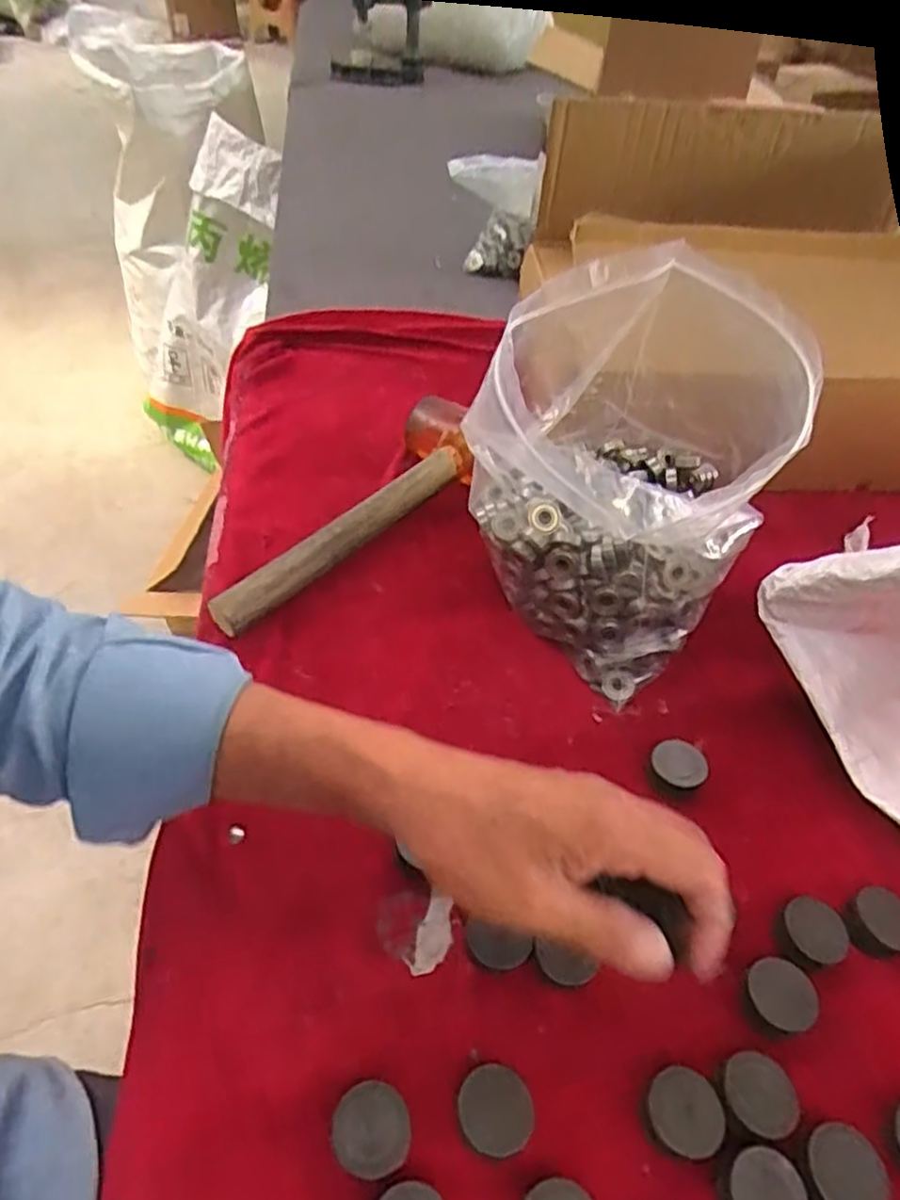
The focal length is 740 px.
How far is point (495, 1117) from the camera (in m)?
0.309
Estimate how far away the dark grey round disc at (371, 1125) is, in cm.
30.9
